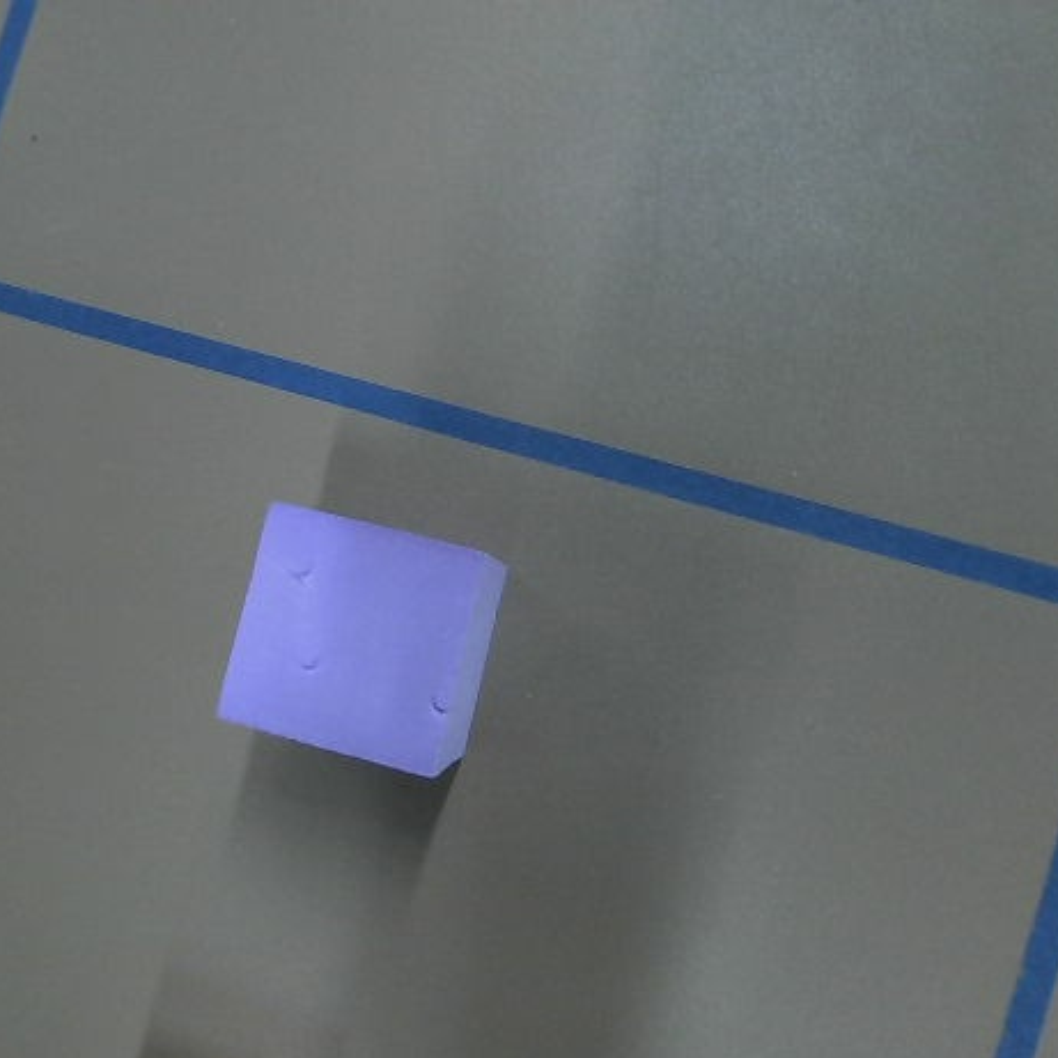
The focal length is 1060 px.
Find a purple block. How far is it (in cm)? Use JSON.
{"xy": [366, 618], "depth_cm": 27.9}
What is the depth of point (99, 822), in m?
0.350
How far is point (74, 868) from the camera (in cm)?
35.0
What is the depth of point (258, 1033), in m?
0.336
